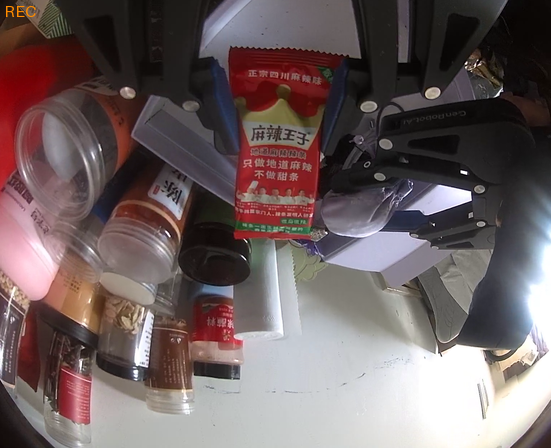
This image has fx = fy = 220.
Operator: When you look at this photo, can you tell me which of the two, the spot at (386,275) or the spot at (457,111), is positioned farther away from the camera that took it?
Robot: The spot at (386,275).
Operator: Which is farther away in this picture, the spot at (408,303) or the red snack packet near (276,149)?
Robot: The spot at (408,303).
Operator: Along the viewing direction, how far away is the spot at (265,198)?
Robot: 14.0 cm.
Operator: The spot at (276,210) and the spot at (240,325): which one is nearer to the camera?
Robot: The spot at (276,210).
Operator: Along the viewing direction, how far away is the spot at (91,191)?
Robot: 9.6 cm.
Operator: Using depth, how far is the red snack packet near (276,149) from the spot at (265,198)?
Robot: 3.4 cm.
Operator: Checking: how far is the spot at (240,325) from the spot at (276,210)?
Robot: 13.0 cm.
